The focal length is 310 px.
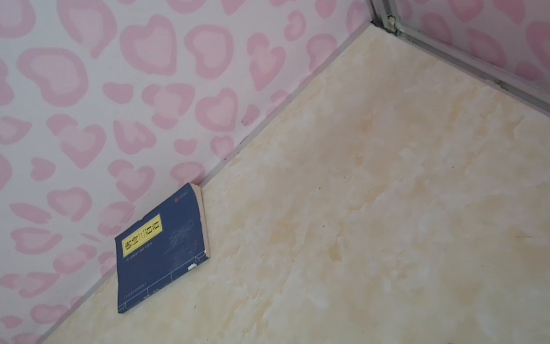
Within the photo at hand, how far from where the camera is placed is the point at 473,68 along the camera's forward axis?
1.366ft

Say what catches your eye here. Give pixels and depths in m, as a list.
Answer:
- dark blue book (163,249): 0.496 m

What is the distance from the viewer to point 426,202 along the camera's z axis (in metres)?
0.323

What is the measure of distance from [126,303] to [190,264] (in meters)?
0.135

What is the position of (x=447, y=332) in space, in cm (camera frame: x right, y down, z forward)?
(14.9, 13.0, 26.2)

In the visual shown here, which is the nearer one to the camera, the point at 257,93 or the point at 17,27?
the point at 17,27

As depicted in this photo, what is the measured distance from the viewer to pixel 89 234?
540 mm

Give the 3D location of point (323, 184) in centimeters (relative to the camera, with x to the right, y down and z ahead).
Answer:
(6.3, 1.6, 40.4)

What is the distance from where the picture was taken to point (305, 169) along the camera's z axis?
1.411 ft

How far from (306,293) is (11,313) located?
1.868 ft

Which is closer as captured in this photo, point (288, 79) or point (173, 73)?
point (173, 73)

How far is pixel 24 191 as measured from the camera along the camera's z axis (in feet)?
1.506

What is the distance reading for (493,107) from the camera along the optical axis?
1.086ft

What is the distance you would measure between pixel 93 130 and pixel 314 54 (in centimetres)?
35.6

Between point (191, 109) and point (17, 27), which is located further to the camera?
point (191, 109)

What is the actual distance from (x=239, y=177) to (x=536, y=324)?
38.1 cm

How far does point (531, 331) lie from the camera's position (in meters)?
0.235

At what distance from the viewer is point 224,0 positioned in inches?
16.87
